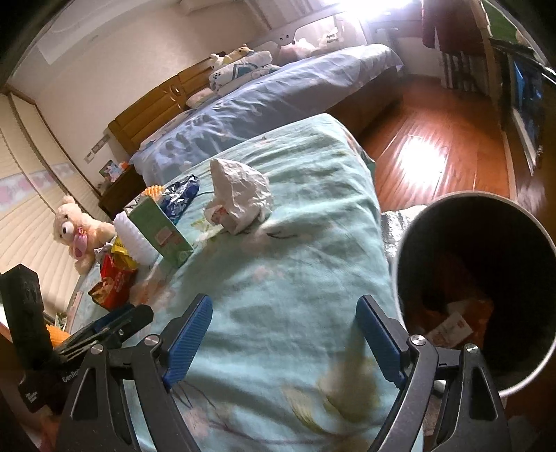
Operator: At which pixel can you see the bedspread, and how far away, in mm?
Robot: (295, 278), 152 mm
Operator: does the spot at (274, 189) exceed 360 mm in distance from the camera
Robot: no
